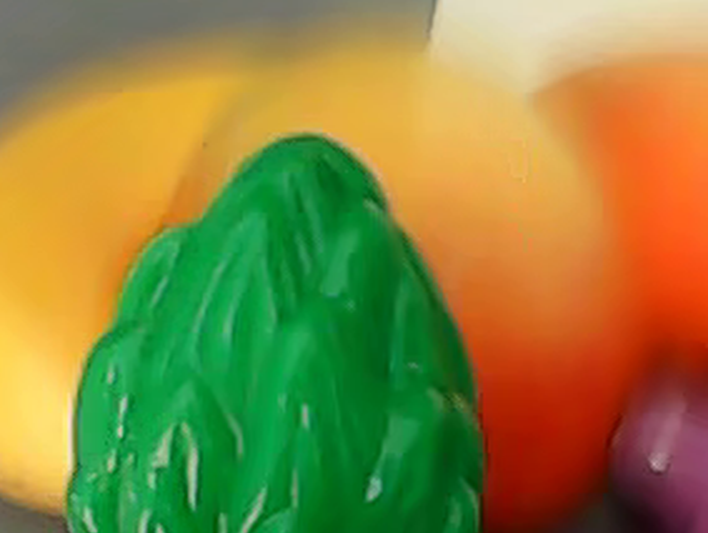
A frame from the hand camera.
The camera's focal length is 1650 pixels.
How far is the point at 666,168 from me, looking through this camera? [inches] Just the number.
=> 9.4
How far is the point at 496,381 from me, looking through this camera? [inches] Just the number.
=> 7.8
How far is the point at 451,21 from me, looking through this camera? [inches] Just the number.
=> 13.6
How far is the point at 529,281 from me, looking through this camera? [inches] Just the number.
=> 8.2
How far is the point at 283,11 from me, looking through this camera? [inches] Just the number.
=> 14.0
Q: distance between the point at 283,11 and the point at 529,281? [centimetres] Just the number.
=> 16.3
